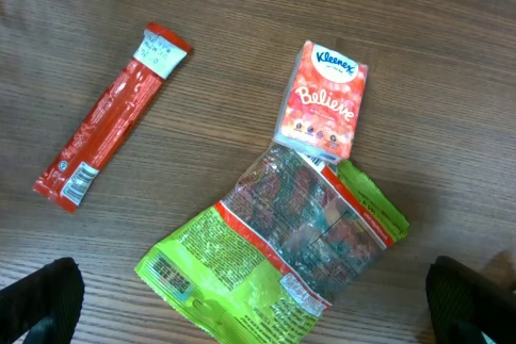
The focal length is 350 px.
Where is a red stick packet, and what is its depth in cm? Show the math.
Position in the image: (65, 180)
Edge pixels: (52, 200), (172, 32)
Apparent size = √((172 - 52)² + (200 - 32)²) = 206 px
True size ≈ 15.2 cm
Depth = focal length × true size / apparent size = 350 × 15.2 / 206 = 25.8 cm
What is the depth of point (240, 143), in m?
0.271
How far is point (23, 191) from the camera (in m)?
0.255
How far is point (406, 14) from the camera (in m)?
0.275
